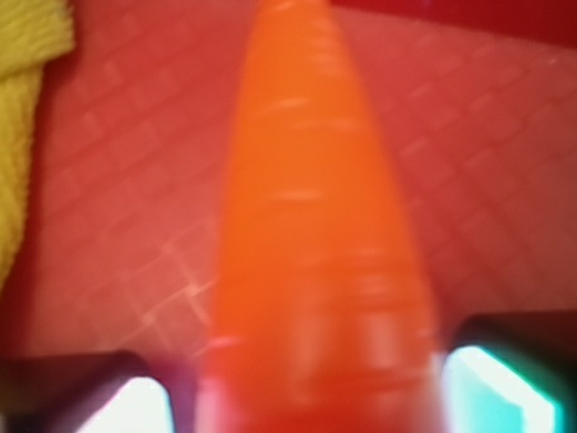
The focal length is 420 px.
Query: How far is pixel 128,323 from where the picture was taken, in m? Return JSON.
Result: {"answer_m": 0.075}
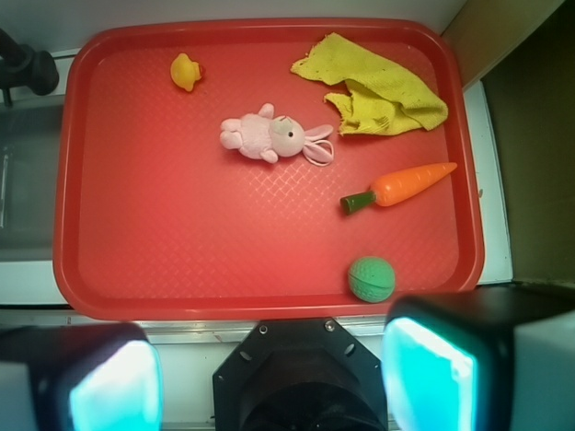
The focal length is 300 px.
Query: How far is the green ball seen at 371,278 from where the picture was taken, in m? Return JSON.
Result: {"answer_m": 0.269}
